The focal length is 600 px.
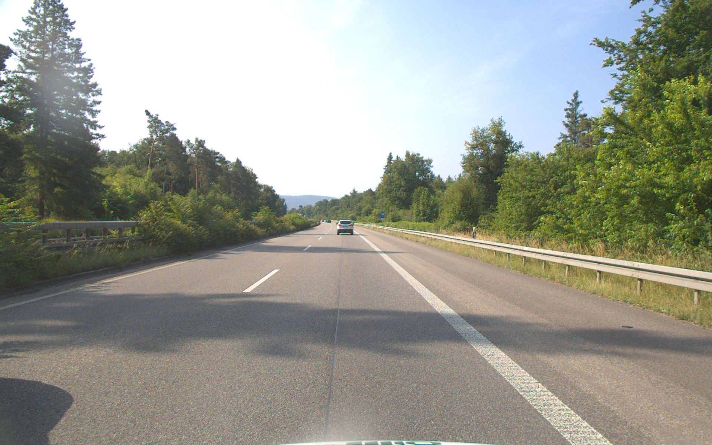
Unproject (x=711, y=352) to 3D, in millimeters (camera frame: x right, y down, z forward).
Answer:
(4206, 1526, 7204)

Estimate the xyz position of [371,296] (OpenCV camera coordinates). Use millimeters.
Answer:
(196, 1484, 11988)

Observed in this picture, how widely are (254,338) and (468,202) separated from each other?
42640 mm

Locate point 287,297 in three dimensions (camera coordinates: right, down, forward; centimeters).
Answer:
(-145, 146, 1164)

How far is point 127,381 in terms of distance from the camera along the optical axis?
5.59 m

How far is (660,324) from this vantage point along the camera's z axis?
9.09 meters

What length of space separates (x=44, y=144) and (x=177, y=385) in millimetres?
74924

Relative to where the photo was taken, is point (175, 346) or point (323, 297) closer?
point (175, 346)

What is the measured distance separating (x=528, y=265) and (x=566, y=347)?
38.7 ft

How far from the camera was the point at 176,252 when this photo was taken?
2381 cm

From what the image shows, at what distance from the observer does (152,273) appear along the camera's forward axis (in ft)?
54.3

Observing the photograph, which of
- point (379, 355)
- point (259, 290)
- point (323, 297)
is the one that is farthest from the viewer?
point (259, 290)

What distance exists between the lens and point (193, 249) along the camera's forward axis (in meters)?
26.7

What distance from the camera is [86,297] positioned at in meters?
11.3

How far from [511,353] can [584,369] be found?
37.5 inches

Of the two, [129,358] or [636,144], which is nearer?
[129,358]

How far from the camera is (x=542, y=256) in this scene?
60.0 ft

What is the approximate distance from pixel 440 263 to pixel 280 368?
15.7 meters

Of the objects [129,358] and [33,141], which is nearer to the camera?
[129,358]

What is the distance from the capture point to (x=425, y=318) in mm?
9364

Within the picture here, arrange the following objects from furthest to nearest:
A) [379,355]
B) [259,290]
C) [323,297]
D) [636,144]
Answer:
[636,144]
[259,290]
[323,297]
[379,355]

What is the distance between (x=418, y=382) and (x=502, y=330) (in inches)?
123

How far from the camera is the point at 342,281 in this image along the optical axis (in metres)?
14.6
